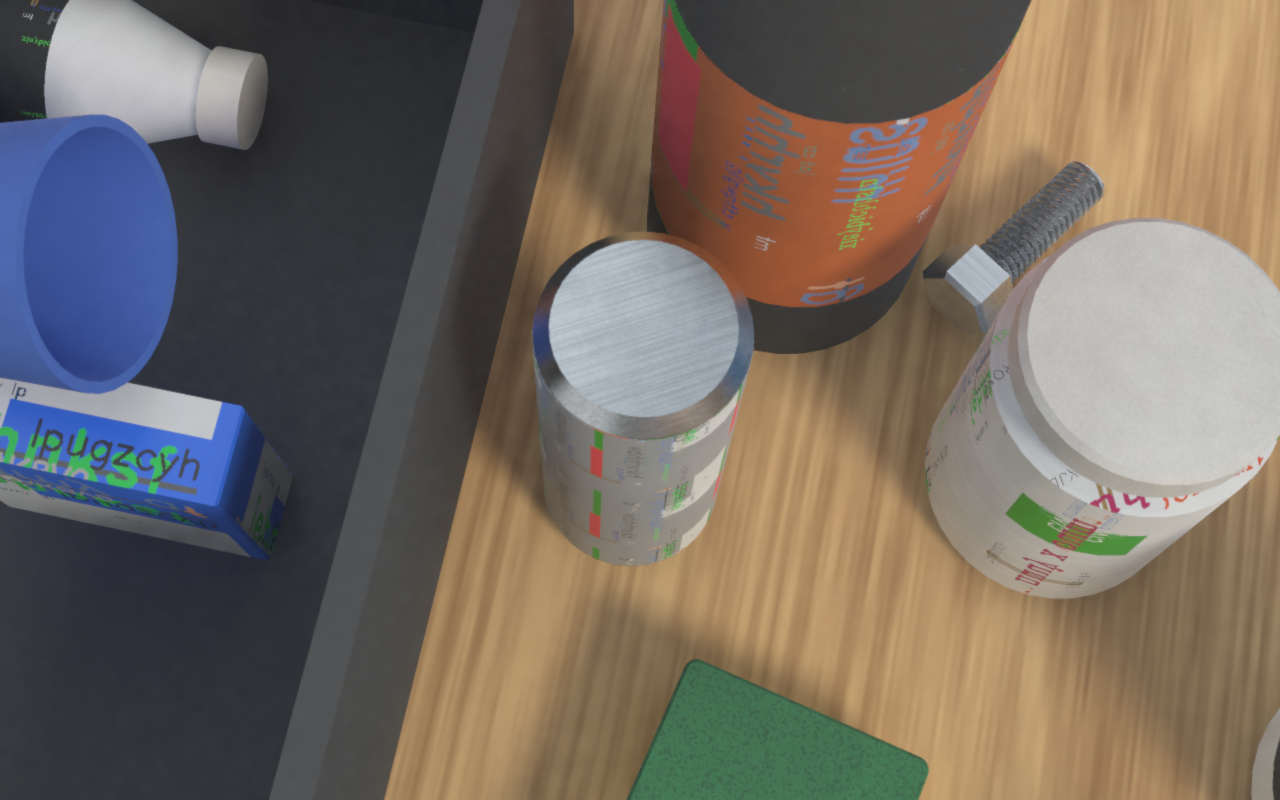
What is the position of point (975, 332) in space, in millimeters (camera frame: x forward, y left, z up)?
(563, -105, 21)

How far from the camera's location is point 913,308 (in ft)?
1.887

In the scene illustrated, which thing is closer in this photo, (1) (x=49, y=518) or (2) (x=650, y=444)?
(2) (x=650, y=444)

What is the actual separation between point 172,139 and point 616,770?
247 mm

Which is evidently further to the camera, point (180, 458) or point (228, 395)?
point (228, 395)

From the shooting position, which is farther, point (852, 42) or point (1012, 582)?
point (1012, 582)

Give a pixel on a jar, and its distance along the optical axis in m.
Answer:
(1108, 407), 0.440 m

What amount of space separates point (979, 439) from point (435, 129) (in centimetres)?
21.4

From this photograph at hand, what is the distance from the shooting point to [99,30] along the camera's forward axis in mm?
542

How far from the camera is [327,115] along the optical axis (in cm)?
58.8

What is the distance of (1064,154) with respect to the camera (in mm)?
595

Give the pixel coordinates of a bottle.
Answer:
(126, 72)

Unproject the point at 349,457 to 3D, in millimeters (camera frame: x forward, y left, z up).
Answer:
(550, 89, -18)

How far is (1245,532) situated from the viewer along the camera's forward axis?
1.819ft

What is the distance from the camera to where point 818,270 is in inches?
19.89

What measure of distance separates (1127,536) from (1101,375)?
2.05 inches

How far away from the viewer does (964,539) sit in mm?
532

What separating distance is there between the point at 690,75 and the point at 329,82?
0.189 metres

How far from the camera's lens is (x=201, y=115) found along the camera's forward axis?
1.806ft
